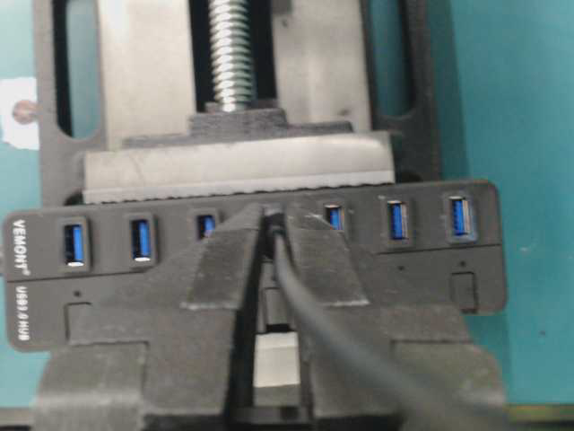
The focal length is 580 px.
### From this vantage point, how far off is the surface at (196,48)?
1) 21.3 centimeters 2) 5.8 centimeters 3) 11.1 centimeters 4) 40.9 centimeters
1

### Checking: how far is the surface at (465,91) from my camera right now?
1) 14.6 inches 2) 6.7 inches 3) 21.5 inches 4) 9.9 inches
4

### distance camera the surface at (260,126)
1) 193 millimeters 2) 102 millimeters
1

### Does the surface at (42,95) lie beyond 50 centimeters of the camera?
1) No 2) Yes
1

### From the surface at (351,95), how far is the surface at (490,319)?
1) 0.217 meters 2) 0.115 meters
2

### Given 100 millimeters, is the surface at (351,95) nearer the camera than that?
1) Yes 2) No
2

